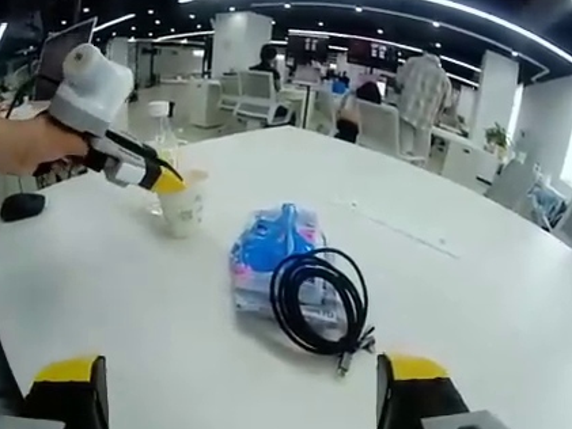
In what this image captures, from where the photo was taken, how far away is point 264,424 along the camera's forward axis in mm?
181

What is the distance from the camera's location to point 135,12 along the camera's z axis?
4.37m

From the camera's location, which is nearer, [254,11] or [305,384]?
[305,384]

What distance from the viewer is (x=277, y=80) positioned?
2.75 m

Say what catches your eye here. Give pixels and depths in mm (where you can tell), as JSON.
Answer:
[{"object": "cup", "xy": [185, 205], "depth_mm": 371}, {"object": "black mouse", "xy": [22, 205], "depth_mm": 344}, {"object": "bottle", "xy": [161, 126], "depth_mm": 379}, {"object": "cable", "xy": [317, 296]}, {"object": "packet", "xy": [269, 242], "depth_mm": 367}]

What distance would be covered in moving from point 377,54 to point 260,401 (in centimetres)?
343.5

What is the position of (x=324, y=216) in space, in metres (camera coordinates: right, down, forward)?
(0.069, 0.003, 0.513)

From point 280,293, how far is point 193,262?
141mm

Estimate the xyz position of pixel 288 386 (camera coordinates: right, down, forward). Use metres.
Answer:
(0.007, 0.148, 0.217)

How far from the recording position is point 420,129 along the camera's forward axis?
7.536ft

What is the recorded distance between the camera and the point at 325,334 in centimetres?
27.8

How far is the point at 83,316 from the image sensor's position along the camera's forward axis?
8.96 inches

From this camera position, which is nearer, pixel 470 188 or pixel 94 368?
pixel 94 368

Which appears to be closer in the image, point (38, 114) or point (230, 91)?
point (38, 114)

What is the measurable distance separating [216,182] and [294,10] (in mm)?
6265

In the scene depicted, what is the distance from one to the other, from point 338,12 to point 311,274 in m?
6.45

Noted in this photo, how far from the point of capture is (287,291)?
25.7 cm

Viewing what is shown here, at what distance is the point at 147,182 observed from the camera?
280mm
